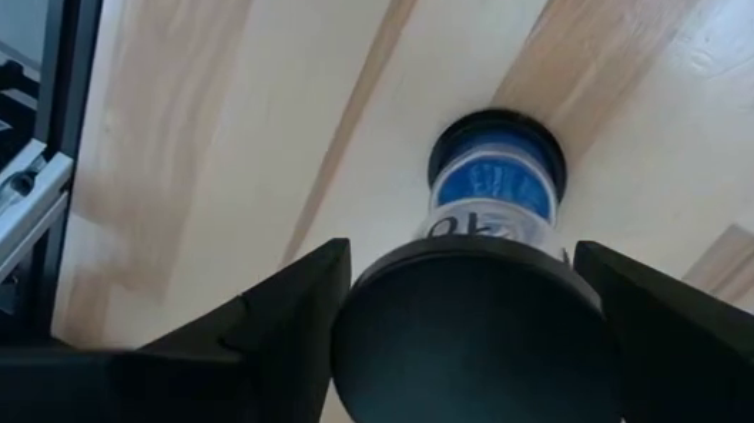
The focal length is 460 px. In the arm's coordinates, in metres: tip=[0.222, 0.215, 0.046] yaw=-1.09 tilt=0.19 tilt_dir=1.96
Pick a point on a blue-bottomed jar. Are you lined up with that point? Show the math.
Blue-bottomed jar: pixel (495, 185)
Spot straight below the gripper: (464, 260)
Error right in the picture ≈ 0.006 m
Error up in the picture ≈ 0.011 m
Picture right, in the arm's axes = (cos(yaw), sin(yaw)) = (cos(-1.09), sin(-1.09)) = (0.462, -0.887)
Picture up, in the arm's axes = (-sin(yaw), cos(yaw)) = (0.887, 0.462)
Move = error right × picture right + error up × picture up = 0.006 × (0.462, -0.887) + 0.011 × (0.887, 0.462) = (0.013, 0.000) m
Goal = tip + move = (0.222, 0.215) + (0.013, 0.000) = (0.235, 0.215) m
Distance to move = √(0.013² + 0.000²) = 0.013 m
Lined up (within 0.02 m)? 0.013 < 0.02, so yes
